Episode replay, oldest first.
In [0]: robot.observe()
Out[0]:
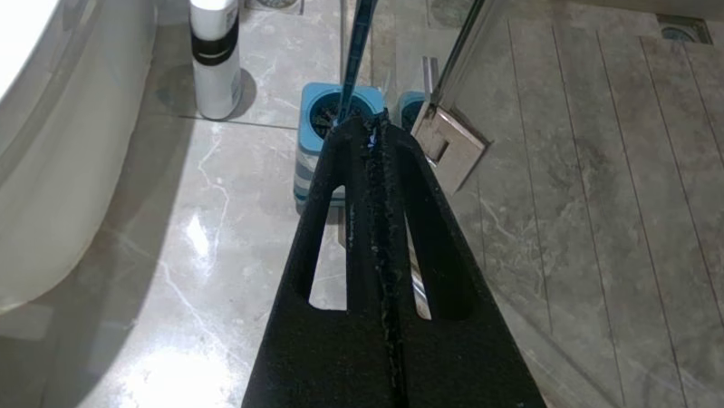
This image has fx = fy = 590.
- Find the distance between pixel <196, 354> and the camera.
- ~0.708 meters
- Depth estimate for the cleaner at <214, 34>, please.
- ~0.699 meters
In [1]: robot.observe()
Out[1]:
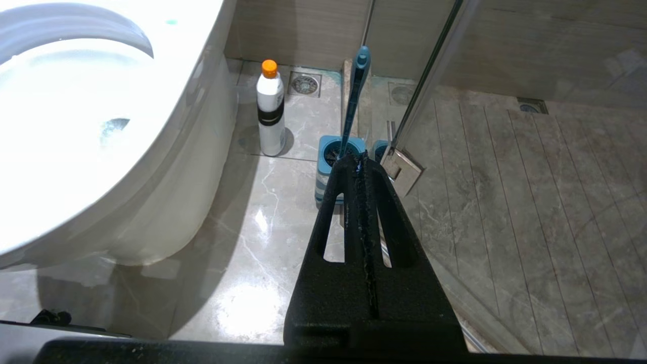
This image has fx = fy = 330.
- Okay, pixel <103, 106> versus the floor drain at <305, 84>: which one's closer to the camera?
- pixel <103, 106>
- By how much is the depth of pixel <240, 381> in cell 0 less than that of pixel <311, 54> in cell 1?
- 0.294 meters
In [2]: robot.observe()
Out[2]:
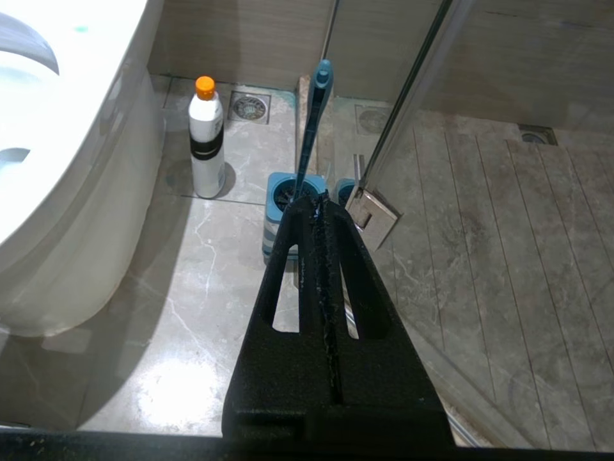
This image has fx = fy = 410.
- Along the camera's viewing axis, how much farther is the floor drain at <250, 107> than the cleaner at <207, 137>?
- ~0.287 meters
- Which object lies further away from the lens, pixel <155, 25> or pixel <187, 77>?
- pixel <187, 77>
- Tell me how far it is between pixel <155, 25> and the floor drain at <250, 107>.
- ~0.438 meters
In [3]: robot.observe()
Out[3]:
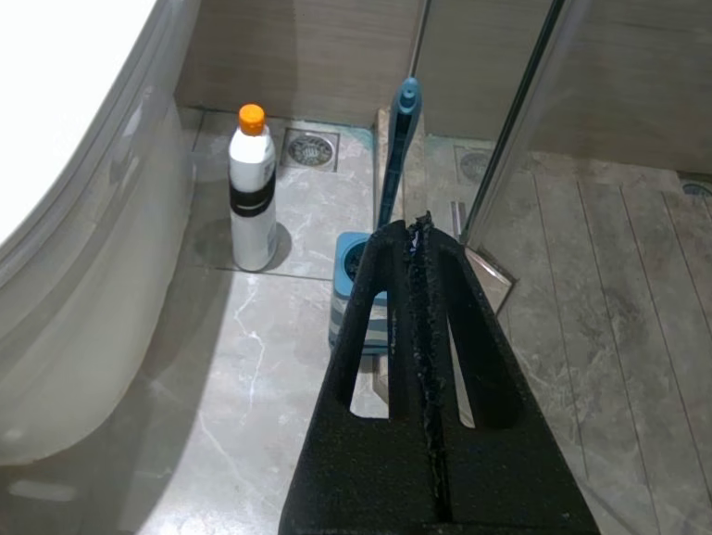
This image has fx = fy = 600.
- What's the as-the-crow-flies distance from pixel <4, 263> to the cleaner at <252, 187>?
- ~0.406 meters
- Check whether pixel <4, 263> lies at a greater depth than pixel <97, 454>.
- no
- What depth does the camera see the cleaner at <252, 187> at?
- ~0.778 meters
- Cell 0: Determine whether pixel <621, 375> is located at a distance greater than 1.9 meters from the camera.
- no
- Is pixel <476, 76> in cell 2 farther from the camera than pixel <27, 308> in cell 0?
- no
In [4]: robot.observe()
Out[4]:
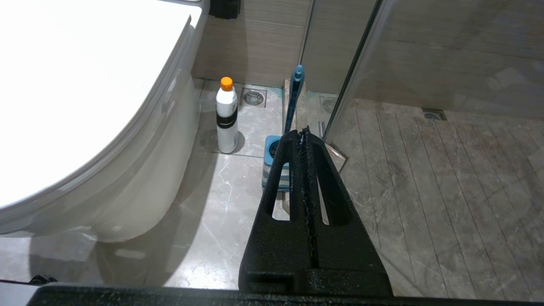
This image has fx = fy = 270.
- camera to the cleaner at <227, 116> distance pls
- ~0.780 meters
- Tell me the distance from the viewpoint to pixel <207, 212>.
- ~0.787 meters
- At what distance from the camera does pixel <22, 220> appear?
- ~0.354 meters
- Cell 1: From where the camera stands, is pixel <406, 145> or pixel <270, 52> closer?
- pixel <406, 145>
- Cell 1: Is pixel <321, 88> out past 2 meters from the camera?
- no
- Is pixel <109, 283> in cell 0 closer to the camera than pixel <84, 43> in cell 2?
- no
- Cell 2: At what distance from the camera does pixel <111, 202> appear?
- ~0.654 meters
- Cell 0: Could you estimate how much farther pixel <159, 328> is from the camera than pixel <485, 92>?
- ~0.225 meters
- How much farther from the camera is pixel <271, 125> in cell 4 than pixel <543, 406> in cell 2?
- 0.282 meters
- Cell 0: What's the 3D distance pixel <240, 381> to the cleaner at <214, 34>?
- ~0.424 meters
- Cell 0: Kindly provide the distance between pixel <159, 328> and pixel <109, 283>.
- ~0.088 meters
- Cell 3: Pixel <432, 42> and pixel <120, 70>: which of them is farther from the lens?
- pixel <432, 42>
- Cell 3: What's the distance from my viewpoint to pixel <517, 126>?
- ~0.455 meters
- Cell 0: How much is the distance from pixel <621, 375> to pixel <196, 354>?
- ~0.521 meters
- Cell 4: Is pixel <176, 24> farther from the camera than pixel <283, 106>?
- no
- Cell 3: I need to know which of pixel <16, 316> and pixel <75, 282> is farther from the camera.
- pixel <75, 282>
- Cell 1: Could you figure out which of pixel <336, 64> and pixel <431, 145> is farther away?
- pixel <336, 64>
